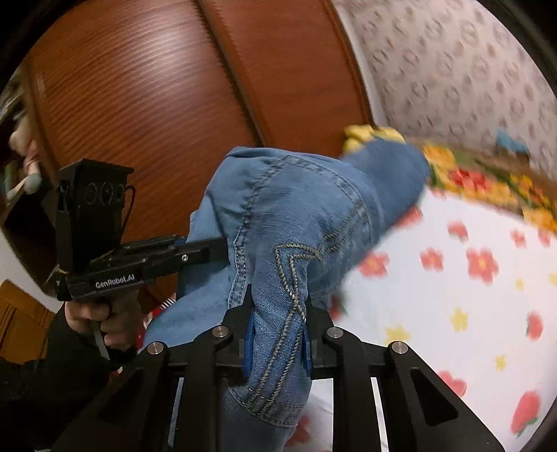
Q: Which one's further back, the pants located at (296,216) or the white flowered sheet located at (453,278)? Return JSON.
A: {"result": "white flowered sheet"}
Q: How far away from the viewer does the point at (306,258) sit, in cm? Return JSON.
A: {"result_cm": 11.0}
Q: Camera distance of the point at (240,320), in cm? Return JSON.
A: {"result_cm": 8.7}
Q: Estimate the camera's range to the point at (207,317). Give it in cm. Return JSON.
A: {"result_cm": 11.7}
